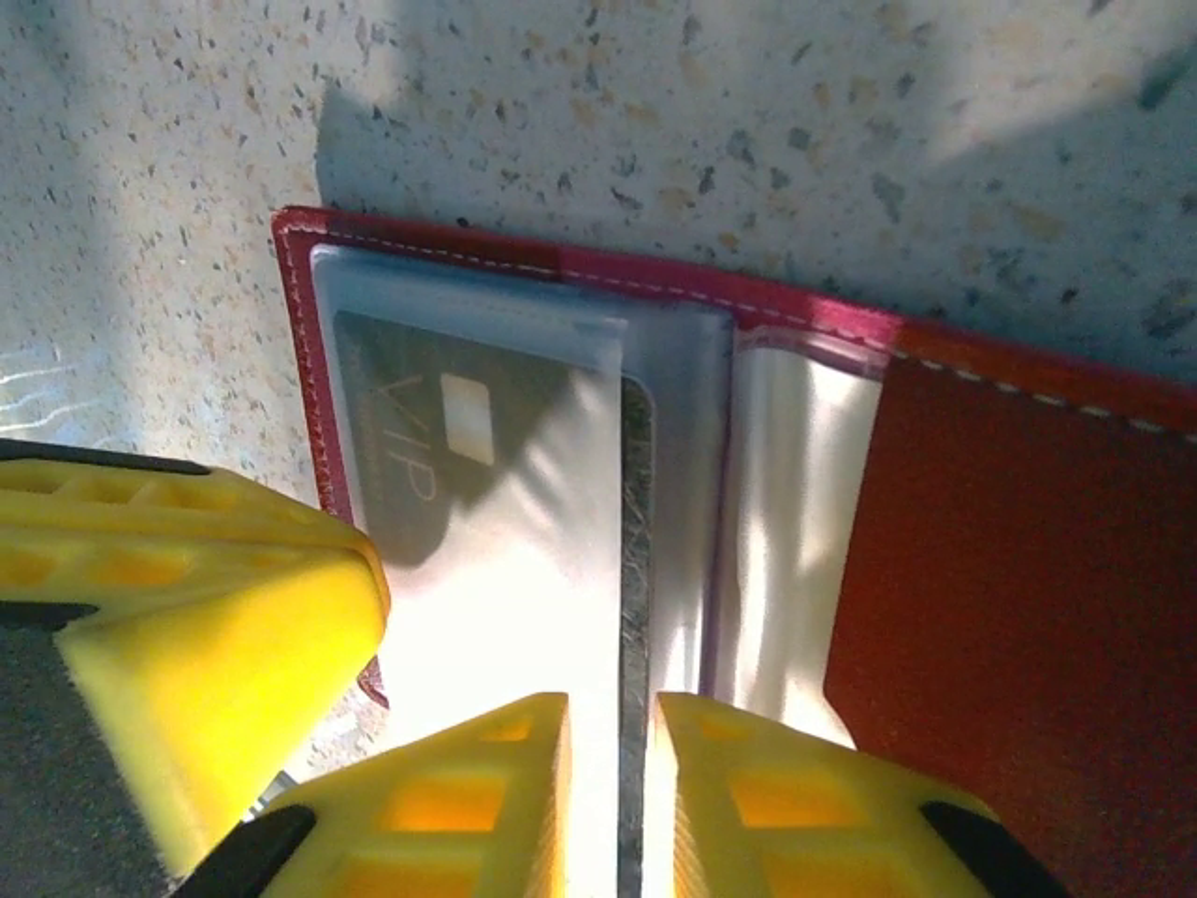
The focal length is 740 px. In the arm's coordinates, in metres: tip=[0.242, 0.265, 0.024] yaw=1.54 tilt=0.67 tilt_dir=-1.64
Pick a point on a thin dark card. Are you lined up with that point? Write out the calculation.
Thin dark card: at (636, 543)
Going straight down, the gripper lands at: (627, 713)
Offset right in the picture ≈ 0.001 m
Offset up in the picture ≈ 0.026 m
Picture right, in the arm's axes = (cos(yaw), sin(yaw)) = (cos(1.54), sin(1.54)) = (0.031, 1.000)
Picture up, in the arm's axes = (-sin(yaw), cos(yaw)) = (-1.000, 0.031)
Move = offset right × picture right + offset up × picture up = 0.001 × (0.031, 1.000) + 0.026 × (-1.000, 0.031) = (-0.026, 0.002) m
Target = tip + move = (0.242, 0.265) + (-0.026, 0.002) = (0.216, 0.267) m
Length of the move = √((-0.026)² + 0.002²) = 0.026 m
Lined up (within 0.02 m)? 0.026 ≥ 0.02, so no
